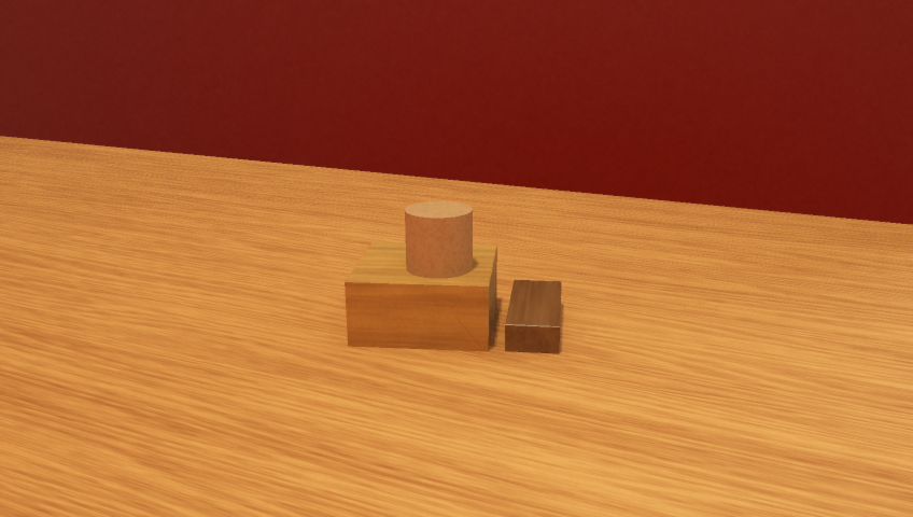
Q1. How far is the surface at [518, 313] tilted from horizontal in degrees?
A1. 0 deg

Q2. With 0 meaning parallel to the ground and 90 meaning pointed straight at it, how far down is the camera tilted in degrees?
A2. 18 deg

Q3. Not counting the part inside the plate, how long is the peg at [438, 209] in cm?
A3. 2.8 centimetres

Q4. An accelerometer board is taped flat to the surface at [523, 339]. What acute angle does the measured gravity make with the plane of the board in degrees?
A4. 0 deg

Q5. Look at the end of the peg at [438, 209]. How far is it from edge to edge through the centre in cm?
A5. 3.1 centimetres

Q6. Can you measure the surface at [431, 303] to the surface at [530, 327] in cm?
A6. 4.5 centimetres

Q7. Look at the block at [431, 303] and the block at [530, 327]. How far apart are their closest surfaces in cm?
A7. 0.7 centimetres

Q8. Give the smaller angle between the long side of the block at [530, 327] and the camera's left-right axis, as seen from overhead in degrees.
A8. 83 deg

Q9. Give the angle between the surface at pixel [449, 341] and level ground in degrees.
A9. 90 deg

